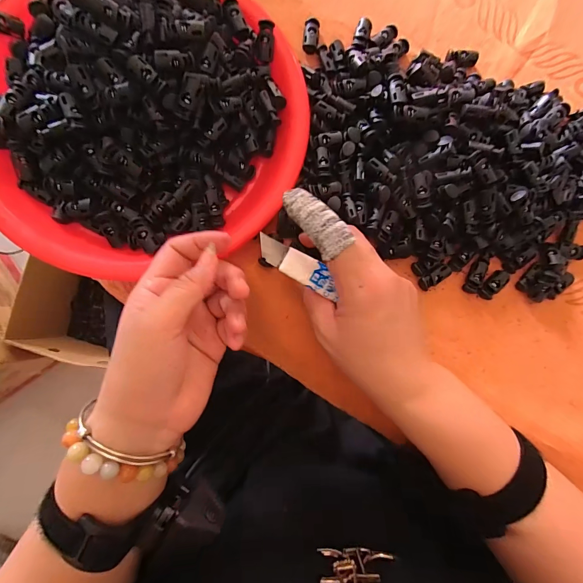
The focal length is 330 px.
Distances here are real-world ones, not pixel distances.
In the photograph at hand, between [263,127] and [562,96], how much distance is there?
28.3cm

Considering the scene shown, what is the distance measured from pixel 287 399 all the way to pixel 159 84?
0.30m

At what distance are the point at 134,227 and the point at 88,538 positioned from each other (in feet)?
0.65

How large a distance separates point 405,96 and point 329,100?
5.9cm

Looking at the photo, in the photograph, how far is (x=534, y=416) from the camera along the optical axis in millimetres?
276

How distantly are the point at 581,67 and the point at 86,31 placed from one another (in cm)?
42.6

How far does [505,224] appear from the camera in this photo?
27.3 centimetres

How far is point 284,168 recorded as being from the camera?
10.54 inches

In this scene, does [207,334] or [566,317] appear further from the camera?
[566,317]

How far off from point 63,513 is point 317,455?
0.23m

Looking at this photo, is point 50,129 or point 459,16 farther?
point 459,16

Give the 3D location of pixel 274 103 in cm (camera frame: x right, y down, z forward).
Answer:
(-1.3, -14.9, 26.3)

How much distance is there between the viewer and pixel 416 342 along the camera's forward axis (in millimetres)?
221

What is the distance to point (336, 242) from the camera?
0.20 metres

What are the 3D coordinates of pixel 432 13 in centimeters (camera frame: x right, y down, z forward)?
(13.2, -26.0, 31.1)

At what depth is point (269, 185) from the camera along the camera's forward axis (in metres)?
0.27

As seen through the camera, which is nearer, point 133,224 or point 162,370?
point 162,370

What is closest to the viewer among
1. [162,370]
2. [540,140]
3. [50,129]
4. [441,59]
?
[162,370]

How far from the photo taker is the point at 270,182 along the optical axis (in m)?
0.27

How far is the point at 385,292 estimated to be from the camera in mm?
207

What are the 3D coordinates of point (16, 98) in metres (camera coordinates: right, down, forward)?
(-0.189, -0.133, 0.228)

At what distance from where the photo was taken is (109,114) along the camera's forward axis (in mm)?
229

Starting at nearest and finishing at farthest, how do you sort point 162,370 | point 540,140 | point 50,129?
point 162,370 < point 50,129 < point 540,140
